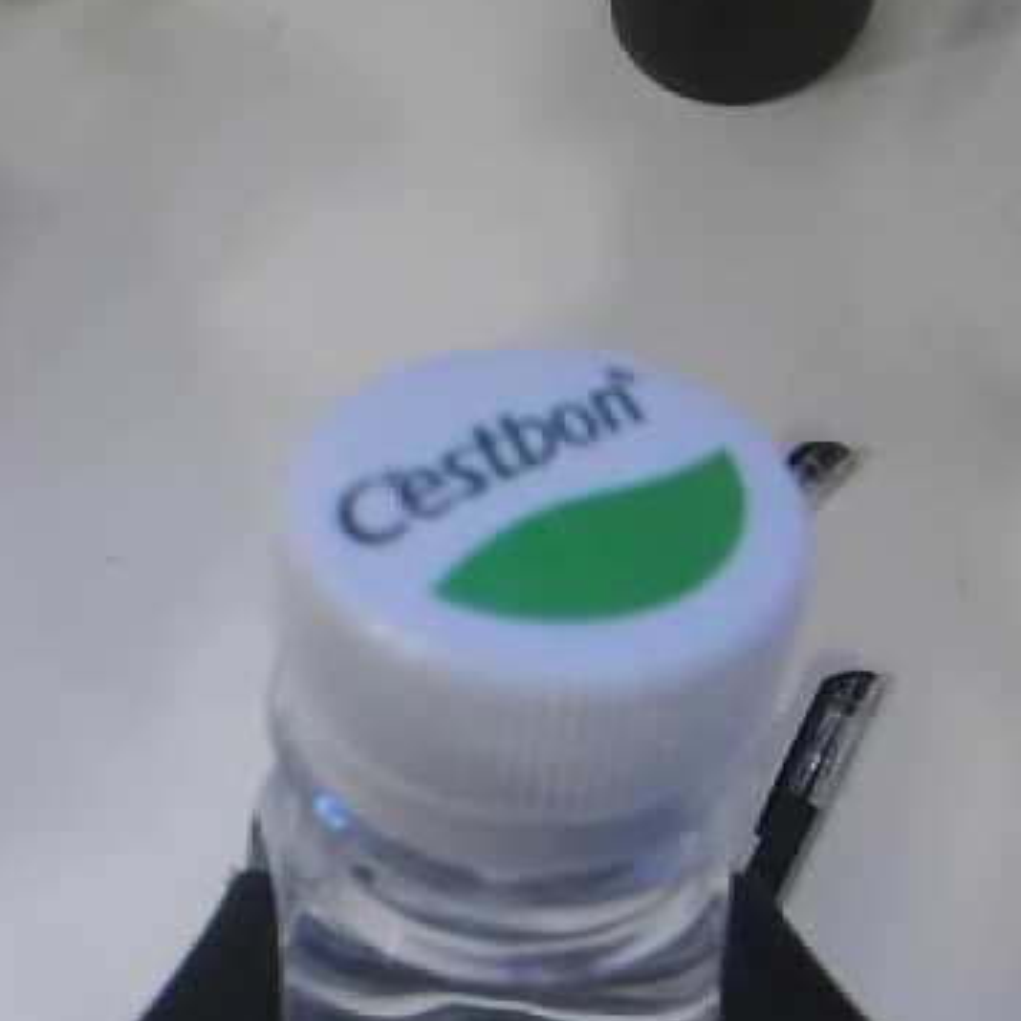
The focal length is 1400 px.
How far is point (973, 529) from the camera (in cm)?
38.5
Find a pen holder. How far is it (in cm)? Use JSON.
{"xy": [741, 35], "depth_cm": 38.9}
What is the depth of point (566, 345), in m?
0.417
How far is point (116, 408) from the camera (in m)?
0.439
